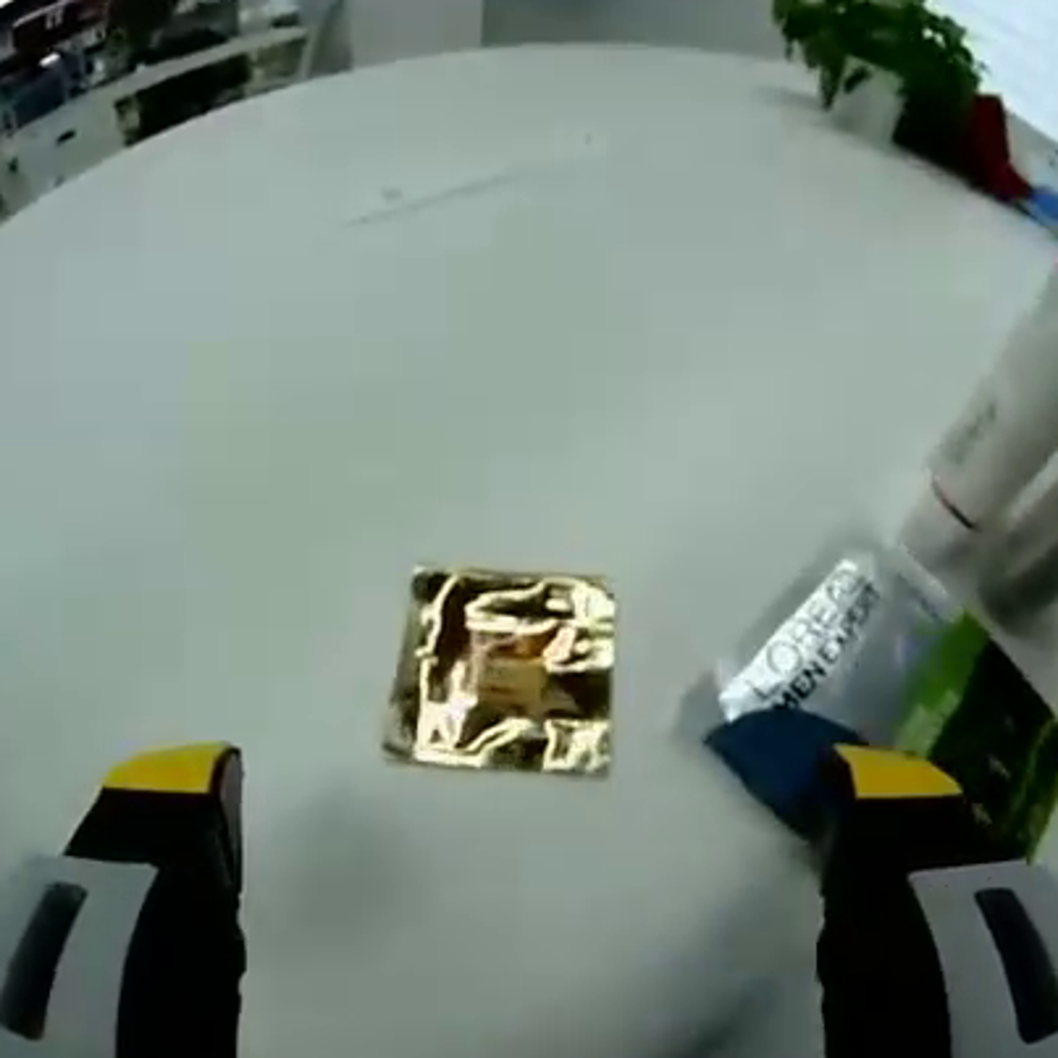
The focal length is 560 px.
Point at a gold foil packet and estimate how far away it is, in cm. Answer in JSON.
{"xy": [507, 655], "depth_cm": 16.5}
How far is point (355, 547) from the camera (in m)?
0.184
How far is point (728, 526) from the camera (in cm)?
19.4
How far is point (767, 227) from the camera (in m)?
0.343
